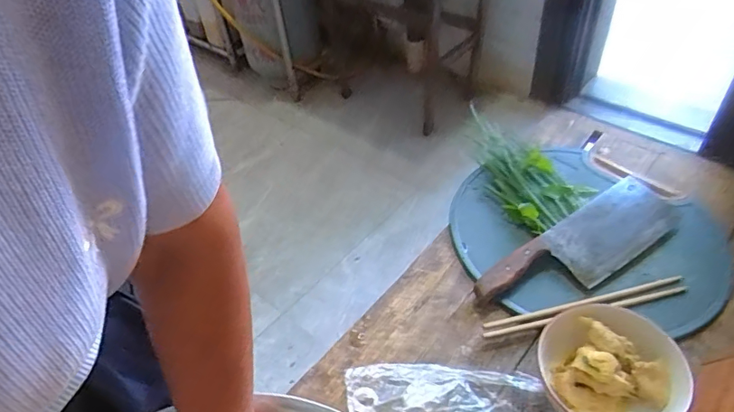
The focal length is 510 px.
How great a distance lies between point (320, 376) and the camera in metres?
0.592

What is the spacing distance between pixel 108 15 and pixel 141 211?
100mm

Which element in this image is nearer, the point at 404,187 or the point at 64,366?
the point at 64,366

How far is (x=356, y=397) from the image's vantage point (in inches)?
22.11

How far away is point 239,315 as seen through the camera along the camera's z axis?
1.144 ft

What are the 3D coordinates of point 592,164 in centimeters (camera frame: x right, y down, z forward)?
(35.6, -6.5, 80.0)

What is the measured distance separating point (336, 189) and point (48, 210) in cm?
141.8

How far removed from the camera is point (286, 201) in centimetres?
165.7

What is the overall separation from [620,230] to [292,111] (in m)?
1.377

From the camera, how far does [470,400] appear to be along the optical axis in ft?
1.809

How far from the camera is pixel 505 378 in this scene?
56.1 centimetres

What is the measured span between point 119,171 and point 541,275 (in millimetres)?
553

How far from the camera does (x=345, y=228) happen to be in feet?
4.958

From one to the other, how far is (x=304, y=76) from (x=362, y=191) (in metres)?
0.598

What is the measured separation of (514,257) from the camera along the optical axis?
0.641m

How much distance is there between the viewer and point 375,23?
2030 millimetres

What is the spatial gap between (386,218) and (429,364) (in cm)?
91.0

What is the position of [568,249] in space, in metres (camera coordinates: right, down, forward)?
(0.260, 0.057, 0.654)

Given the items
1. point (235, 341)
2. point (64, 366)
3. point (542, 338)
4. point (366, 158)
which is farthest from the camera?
point (366, 158)

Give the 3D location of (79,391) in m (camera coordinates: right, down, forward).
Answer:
(-0.223, 0.144, 0.392)

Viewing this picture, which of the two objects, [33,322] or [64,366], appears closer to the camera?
[33,322]

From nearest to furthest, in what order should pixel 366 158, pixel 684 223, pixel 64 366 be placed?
pixel 64 366, pixel 684 223, pixel 366 158

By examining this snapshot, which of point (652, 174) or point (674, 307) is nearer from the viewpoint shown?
point (674, 307)
